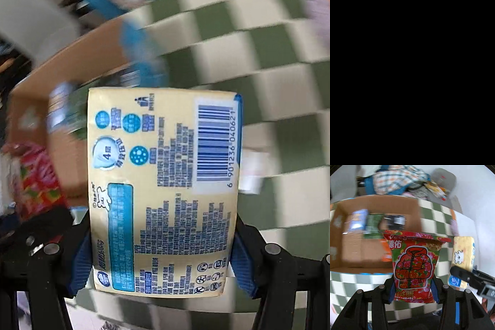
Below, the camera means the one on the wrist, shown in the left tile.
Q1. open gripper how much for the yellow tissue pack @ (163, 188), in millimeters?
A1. Best guess: 57 mm.

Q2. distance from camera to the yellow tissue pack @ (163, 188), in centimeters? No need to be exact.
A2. Depth: 8 cm.

